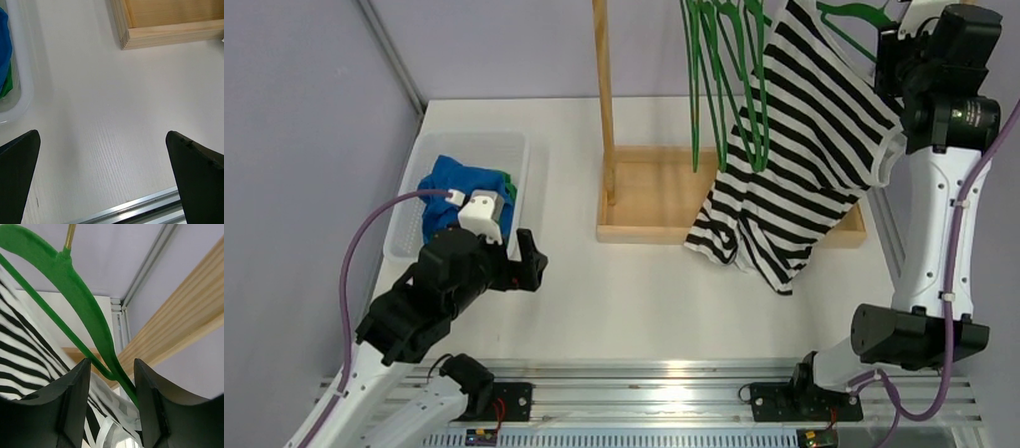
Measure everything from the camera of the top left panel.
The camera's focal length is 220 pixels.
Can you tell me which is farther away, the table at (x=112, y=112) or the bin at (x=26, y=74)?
The table.
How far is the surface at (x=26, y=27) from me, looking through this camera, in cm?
36.1 cm or so.
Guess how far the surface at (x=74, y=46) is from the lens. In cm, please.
Roughly 37.4 cm.
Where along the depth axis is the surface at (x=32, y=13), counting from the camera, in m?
Estimated at 0.367 m.
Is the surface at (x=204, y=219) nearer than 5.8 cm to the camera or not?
nope
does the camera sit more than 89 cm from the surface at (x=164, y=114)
nope
